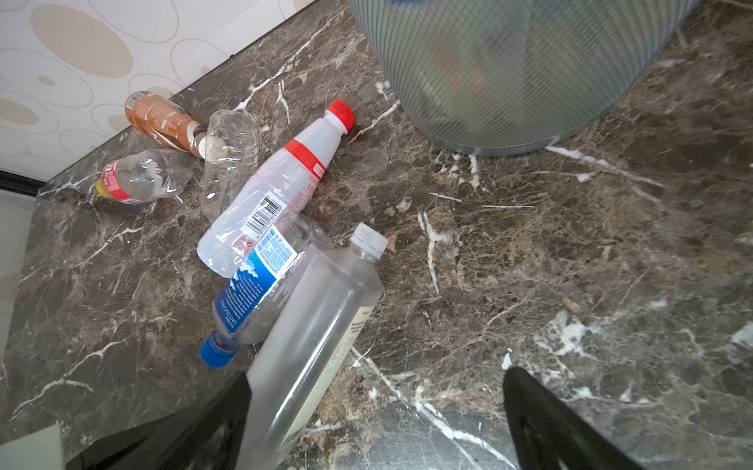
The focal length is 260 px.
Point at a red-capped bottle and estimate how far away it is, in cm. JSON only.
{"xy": [285, 179], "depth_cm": 25.6}
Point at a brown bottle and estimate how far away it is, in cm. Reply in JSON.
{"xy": [159, 118], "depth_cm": 35.1}
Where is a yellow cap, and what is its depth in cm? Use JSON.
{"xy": [101, 189], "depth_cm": 39.6}
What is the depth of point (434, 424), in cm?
20.7
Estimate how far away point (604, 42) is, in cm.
12.2
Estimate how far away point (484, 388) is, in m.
0.199
